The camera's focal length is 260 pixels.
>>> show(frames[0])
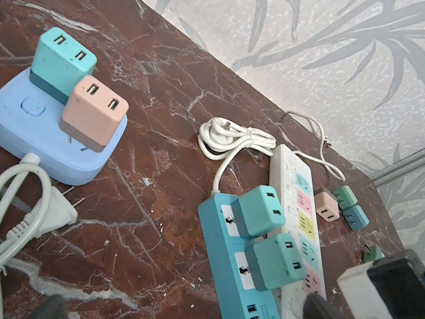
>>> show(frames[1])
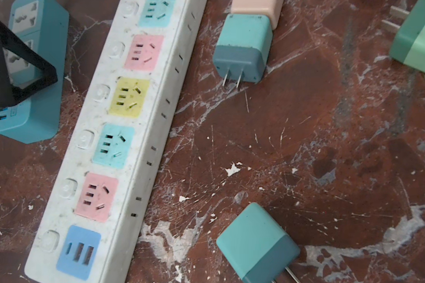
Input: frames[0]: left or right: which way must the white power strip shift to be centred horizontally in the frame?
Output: Left
